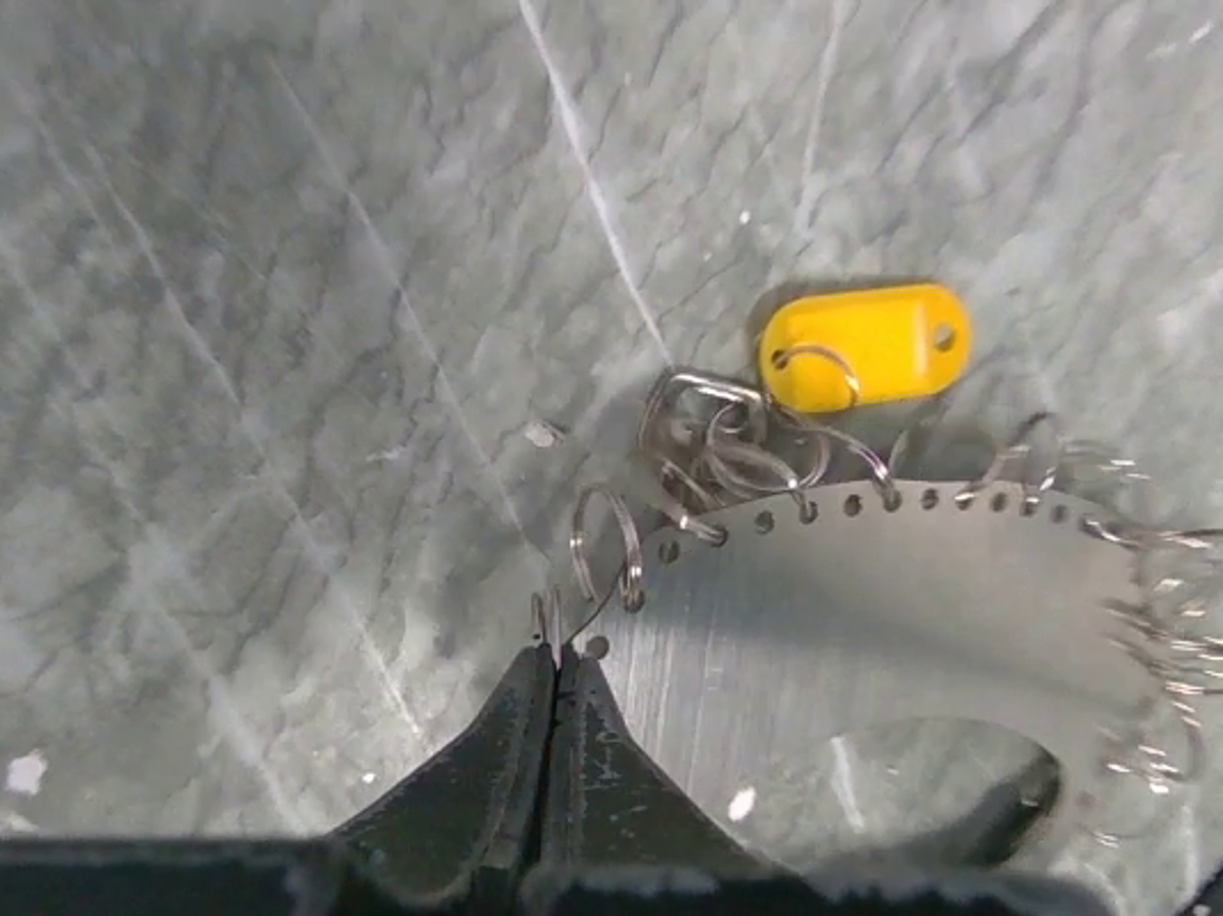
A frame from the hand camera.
(1) If a hand at the photo's centre reaches for the yellow tag at x=866, y=344, does it go right or left?
Solution: Right.
(2) Of the left or right border of the picture, which does the perforated silvery plate at x=866, y=624 sit nearer to?
Solution: Right.
(3) Which way should the perforated silvery plate at x=866, y=624 slide to get farther from the centre of the photo, left or right?
Solution: Right.
